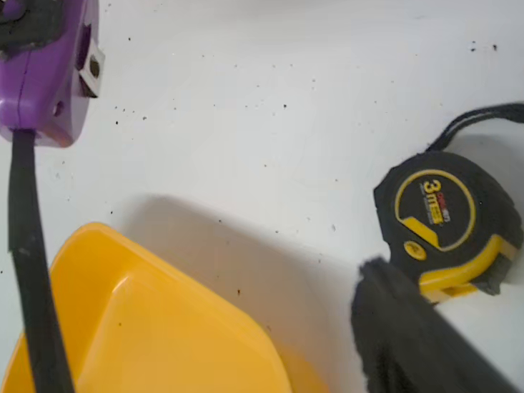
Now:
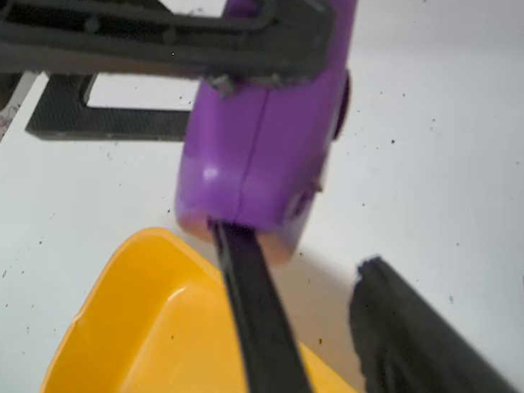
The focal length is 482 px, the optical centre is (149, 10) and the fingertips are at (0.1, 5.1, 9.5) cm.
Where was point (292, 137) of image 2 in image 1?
[46, 71]
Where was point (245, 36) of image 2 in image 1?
[10, 24]
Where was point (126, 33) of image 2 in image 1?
out of view
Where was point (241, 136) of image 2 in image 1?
[16, 78]
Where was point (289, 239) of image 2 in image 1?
[57, 128]
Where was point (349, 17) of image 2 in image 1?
[78, 0]
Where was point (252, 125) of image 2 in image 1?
[22, 71]
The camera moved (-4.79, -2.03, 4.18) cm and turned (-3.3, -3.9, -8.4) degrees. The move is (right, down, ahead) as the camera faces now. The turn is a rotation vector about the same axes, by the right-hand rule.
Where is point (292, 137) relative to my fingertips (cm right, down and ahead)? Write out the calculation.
In image 1: (46, 71)
Lens distortion: small
With the camera's turn undone = (46, 71) rotated by (3.3, 3.9, 8.4) degrees = (75, 29)
Parallax in x = 75 - 292 = -217 px
Pixels from centre = 75 - 149 = -74 px
Depth = (focal length × move right - pixels from centre × move ahead) / parallax = (482 × (-4.79) - (-74) × 4.18) / (-217) = (-2308.78 - (-309.32)) / (-217) = -1999.46 / (-217) = 9.2 cm
Right of the camera = (x - centre x) × depth / focal length = (292 - 149) × 9.2 / 482 = 2.7 cm
Down from the camera = (y - centre y) × depth / focal length = (137 - 10) × 9.2 / 482 = 2.4 cm
Offset = (right, down, depth) - fingertips = (2.7, 2.4, 9.2) - (0.1, 5.1, 9.5) = (2.6, -2.7, -0.3) cm
Between the fingers? no
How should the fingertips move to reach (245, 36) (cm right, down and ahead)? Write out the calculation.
In image 1: (10, 24)
Lens distortion: small
With the camera's turn undone = (10, 24) rotated by (3.3, 3.9, 8.4) degrees = (46, -21)
Parallax in x = 46 - 245 = -199 px
Pixels from centre = 46 - 149 = -103 px
Depth = (focal length × move right - pixels from centre × move ahead) / parallax = (482 × (-4.79) - (-103) × 4.18) / (-199) = (-2308.78 - (-430.54)) / (-199) = -1878.24 / (-199) = 9.4 cm
Right of the camera = (x - centre x) × depth / focal length = (245 - 149) × 9.4 / 482 = 1.9 cm
Down from the camera = (y - centre y) × depth / focal length = (36 - 10) × 9.4 / 482 = 0.5 cm
Offset = (right, down, depth) - fingertips = (1.9, 0.5, 9.4) - (0.1, 5.1, 9.5) = (1.8, -4.6, -0.1) cm
Between the fingers? no
